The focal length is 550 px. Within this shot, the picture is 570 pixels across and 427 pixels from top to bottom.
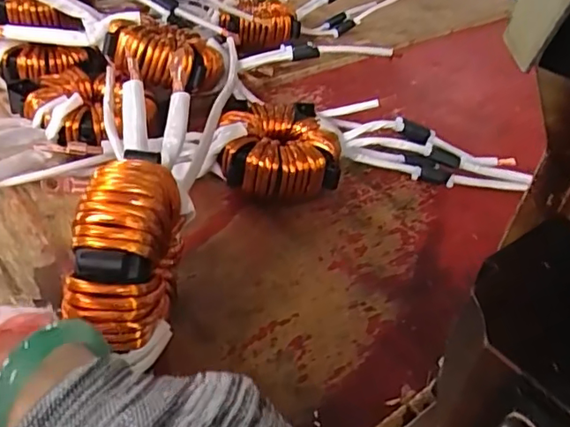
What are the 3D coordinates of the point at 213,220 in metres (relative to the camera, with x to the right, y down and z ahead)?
(-0.064, 0.007, 0.490)

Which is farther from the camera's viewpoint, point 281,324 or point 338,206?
point 338,206

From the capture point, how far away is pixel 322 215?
0.51 meters

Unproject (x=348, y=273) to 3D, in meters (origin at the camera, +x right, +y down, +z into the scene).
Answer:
(0.053, 0.050, 0.459)

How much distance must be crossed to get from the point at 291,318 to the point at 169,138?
161mm

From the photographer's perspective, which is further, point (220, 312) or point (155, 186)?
point (220, 312)

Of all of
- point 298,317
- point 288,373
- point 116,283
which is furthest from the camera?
point 298,317

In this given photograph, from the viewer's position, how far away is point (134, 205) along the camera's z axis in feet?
0.96

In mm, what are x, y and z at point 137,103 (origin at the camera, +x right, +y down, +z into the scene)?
(-110, -82, 412)

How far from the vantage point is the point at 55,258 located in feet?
1.42

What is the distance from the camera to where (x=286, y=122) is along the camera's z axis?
543mm

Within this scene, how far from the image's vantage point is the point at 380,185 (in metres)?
0.56

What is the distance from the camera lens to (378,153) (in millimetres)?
570

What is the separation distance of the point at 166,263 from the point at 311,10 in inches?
21.80

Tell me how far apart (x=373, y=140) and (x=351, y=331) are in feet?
0.69

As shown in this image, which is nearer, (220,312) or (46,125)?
(220,312)

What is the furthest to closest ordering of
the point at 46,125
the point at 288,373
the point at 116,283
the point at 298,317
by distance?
the point at 46,125 > the point at 298,317 > the point at 288,373 > the point at 116,283

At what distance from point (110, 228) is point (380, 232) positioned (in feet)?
0.92

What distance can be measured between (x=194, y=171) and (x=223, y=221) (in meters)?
0.09

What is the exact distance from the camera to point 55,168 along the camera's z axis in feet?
1.56

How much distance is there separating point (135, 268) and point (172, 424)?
0.11 meters

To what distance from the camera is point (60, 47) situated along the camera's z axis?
22.71 inches

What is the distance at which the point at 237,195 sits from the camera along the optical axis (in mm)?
506
